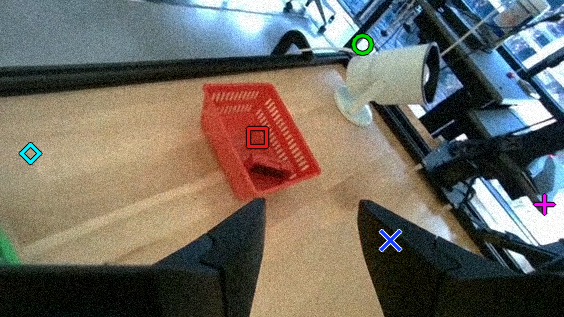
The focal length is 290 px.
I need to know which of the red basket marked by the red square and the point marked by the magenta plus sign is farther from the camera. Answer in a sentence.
Of the red basket marked by the red square and the point marked by the magenta plus sign, the one sitting further away is the point marked by the magenta plus sign.
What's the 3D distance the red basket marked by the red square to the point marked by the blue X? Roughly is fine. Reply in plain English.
Straight-line distance, the red basket marked by the red square to the point marked by the blue X: 0.36 m.
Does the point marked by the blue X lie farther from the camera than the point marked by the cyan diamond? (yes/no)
No.
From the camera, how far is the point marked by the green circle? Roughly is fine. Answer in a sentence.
From the viewpoint of this photo, the point marked by the green circle is 2.23 m away.
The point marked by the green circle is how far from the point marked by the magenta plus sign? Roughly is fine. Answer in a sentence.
The distance from the point marked by the magenta plus sign to the point marked by the green circle is 1.80 m.
